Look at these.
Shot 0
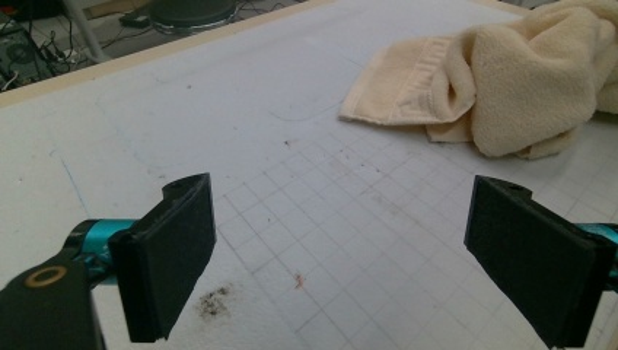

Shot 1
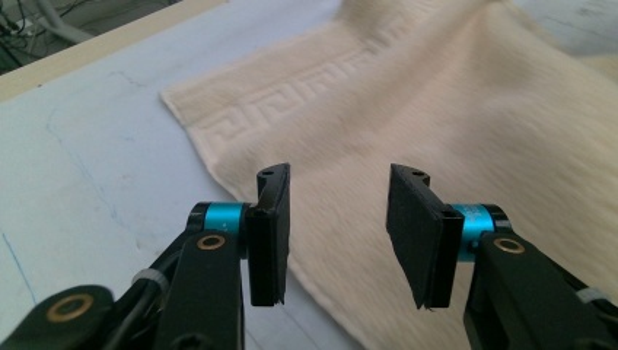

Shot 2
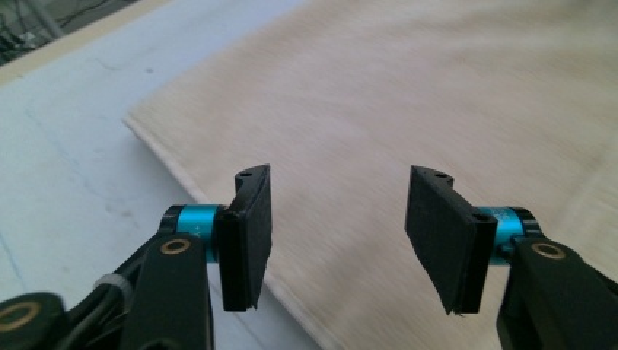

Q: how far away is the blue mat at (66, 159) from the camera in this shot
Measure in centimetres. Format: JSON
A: {"result_cm": 21.9}
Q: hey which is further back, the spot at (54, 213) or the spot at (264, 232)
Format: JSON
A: {"result": "spot at (54, 213)"}
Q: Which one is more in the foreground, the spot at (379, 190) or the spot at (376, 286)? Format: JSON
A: {"result": "spot at (376, 286)"}
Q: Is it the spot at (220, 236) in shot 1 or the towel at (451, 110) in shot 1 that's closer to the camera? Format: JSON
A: {"result": "spot at (220, 236) in shot 1"}
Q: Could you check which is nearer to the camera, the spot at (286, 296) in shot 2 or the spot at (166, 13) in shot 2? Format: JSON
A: {"result": "spot at (286, 296) in shot 2"}
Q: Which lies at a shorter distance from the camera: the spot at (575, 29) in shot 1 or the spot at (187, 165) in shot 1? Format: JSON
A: {"result": "spot at (187, 165) in shot 1"}
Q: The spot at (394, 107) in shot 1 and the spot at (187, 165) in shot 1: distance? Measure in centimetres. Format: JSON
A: {"result_cm": 15.9}
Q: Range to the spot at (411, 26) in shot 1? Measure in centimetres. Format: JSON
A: {"result_cm": 30.7}
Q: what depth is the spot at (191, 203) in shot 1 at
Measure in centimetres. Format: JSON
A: {"result_cm": 19.7}
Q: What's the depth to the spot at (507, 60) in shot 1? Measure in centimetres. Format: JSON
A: {"result_cm": 25.9}
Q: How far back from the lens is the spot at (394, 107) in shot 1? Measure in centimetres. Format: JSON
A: {"result_cm": 24.6}
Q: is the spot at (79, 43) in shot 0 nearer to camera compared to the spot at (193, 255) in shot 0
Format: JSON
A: {"result": false}
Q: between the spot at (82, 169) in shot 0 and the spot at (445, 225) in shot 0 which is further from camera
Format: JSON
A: {"result": "spot at (82, 169) in shot 0"}
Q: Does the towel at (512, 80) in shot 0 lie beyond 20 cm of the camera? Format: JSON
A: {"result": true}
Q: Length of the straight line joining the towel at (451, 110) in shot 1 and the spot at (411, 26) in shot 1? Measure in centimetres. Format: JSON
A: {"result_cm": 11.6}
